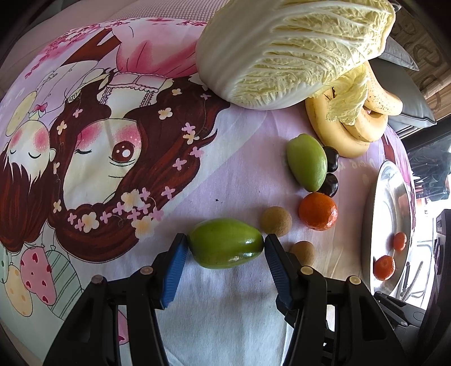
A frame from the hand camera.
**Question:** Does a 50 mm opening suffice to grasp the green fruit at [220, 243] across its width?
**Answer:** Yep.

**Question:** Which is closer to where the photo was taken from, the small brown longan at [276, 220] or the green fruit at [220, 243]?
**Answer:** The green fruit.

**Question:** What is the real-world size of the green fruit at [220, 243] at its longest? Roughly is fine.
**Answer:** 5 cm.

